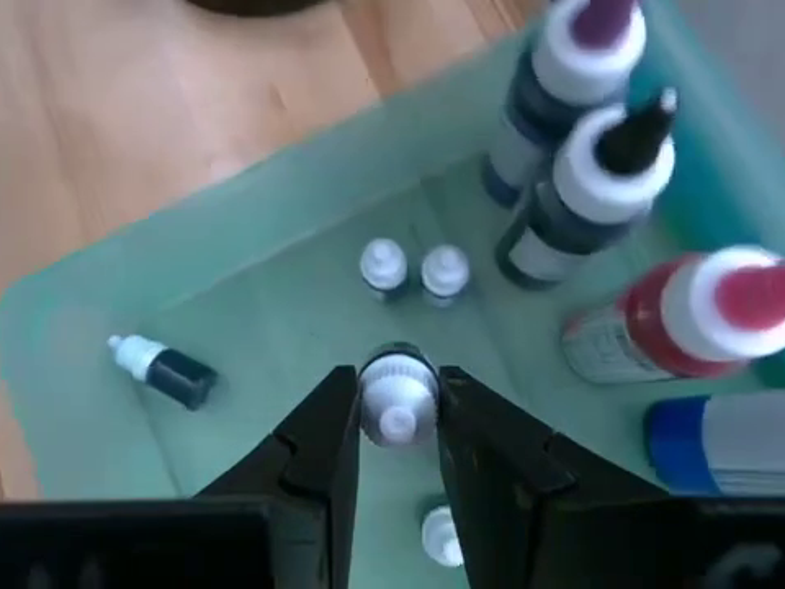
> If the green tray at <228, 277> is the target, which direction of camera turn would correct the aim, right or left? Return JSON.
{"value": "left"}
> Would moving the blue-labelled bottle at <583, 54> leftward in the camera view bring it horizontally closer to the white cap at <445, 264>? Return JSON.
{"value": "yes"}
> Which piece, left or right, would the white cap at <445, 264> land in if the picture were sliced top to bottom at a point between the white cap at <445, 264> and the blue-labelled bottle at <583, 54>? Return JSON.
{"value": "left"}
